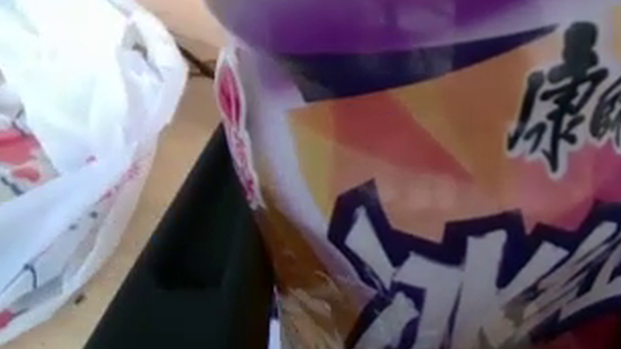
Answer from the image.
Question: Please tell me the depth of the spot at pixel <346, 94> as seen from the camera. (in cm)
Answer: 6.4 centimeters

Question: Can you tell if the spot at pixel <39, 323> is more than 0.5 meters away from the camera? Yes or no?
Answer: No

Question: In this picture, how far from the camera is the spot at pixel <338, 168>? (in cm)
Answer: 7.0 centimeters

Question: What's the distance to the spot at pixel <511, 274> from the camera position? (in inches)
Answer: 2.9 inches

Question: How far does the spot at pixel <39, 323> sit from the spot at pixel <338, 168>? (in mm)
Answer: 282 millimeters

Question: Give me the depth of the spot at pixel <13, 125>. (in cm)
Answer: 44.7 centimeters

